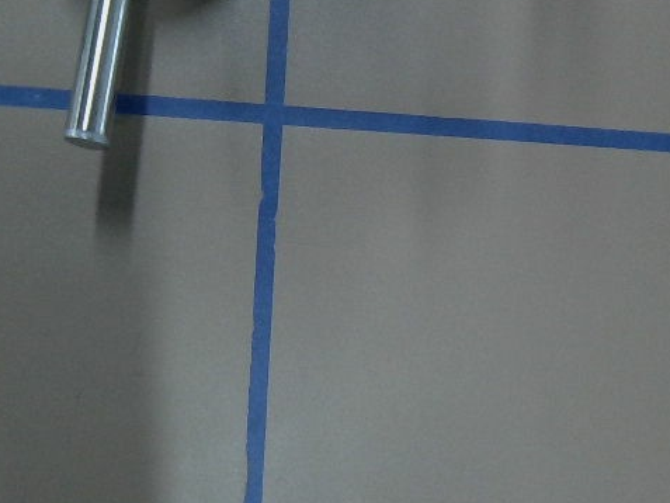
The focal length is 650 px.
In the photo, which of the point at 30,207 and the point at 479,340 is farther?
the point at 479,340

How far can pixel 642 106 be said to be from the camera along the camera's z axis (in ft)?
1.17

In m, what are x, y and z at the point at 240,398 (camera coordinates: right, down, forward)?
(-0.050, 0.077, 0.338)

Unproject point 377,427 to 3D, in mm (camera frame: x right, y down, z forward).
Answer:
(23, 95, 346)

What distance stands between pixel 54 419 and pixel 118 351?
4.8 centimetres

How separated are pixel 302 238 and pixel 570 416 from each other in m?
0.18

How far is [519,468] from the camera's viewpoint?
35.4cm

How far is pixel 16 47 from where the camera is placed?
323 millimetres

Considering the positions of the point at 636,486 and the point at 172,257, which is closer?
the point at 172,257

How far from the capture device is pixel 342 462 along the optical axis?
13.55 inches

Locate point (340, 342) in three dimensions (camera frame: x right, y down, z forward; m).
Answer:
(0.003, 0.048, 0.343)

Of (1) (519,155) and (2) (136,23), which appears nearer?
(2) (136,23)

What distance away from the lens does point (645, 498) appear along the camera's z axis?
0.36 meters

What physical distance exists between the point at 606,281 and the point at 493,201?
0.253 ft

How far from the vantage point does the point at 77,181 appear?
1.075ft

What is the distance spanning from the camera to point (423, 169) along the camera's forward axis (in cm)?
34.6

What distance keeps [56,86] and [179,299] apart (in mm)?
123

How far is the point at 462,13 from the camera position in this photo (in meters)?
0.35

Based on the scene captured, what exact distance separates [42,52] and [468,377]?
27.5 centimetres

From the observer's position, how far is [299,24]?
0.34 metres

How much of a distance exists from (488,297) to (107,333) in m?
0.20
